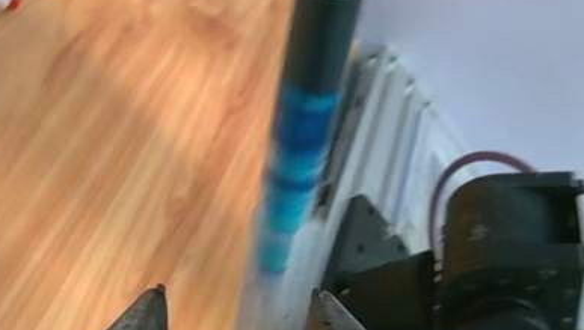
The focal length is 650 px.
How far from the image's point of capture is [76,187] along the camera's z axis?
0.956 ft

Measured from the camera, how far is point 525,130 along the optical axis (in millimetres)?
663

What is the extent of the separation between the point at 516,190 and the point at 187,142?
0.177 meters

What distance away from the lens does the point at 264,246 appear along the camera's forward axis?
0.113m

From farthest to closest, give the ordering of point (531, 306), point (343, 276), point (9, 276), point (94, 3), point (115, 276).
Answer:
point (343, 276), point (94, 3), point (531, 306), point (115, 276), point (9, 276)

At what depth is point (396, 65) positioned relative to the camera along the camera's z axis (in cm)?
64.0

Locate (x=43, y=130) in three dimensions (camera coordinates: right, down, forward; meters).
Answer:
(-0.113, -0.016, 0.290)

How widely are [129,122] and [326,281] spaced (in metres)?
0.161

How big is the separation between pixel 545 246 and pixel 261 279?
0.237 metres

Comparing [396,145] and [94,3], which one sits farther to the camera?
[396,145]

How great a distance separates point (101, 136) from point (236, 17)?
170 mm

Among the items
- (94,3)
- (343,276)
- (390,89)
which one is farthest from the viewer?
(390,89)

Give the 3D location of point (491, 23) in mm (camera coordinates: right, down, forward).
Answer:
(176, -125, 609)

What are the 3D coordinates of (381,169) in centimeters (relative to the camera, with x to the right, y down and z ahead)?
(7.1, 0.5, 53.8)

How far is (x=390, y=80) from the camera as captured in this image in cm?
62.0

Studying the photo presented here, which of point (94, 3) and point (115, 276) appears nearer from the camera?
point (115, 276)

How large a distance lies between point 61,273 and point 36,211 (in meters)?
0.029

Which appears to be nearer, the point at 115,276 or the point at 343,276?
the point at 115,276

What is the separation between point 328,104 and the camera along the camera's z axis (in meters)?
0.098

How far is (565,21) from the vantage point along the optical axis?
0.593m

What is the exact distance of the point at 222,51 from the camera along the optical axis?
42.5 centimetres

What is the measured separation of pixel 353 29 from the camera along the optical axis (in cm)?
9.3

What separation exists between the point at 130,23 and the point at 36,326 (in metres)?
0.184
